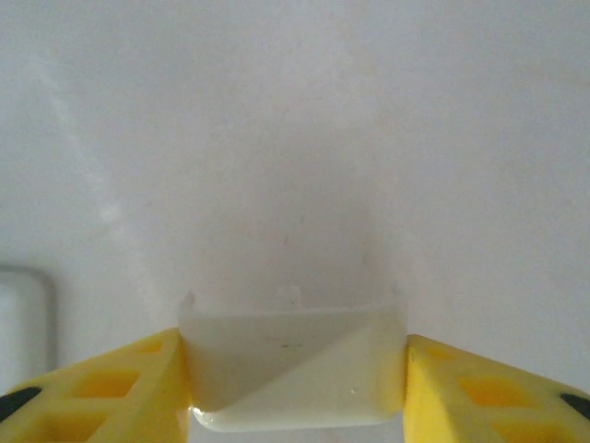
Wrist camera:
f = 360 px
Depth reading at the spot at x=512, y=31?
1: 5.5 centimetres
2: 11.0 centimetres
2
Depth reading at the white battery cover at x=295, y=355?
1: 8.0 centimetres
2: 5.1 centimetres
1
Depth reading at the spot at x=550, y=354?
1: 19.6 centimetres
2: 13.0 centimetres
2
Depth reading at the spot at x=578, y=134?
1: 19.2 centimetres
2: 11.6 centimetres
2
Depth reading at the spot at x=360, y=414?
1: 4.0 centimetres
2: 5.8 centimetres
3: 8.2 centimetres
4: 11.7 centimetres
3
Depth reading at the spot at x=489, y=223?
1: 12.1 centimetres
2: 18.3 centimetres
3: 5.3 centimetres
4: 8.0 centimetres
1
